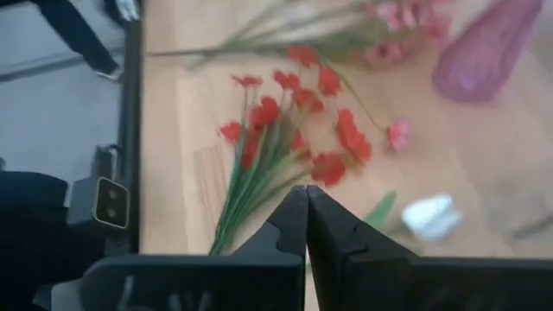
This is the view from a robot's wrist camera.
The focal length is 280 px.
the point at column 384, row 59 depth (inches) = 12
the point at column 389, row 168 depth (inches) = 11
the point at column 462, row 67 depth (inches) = 11
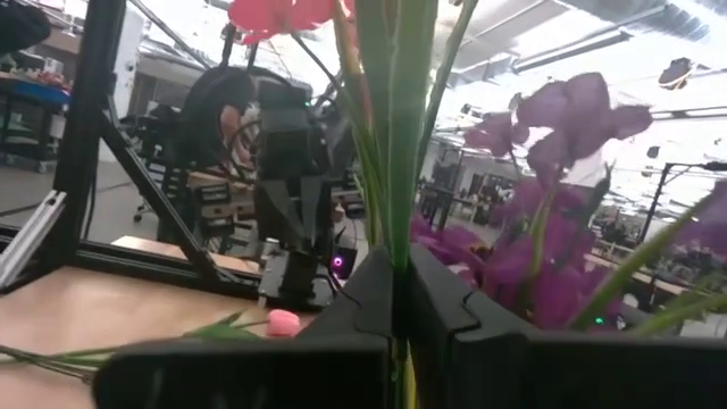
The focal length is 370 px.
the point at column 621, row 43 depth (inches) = 131
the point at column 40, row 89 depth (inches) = 133
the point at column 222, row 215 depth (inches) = 14
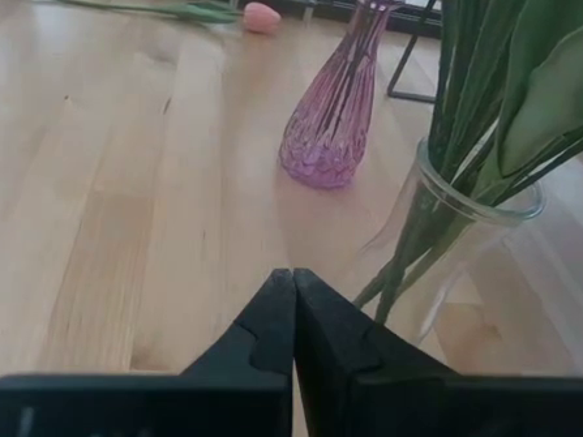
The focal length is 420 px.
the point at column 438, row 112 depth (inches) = 6
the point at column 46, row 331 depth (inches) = 8
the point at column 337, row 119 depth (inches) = 13
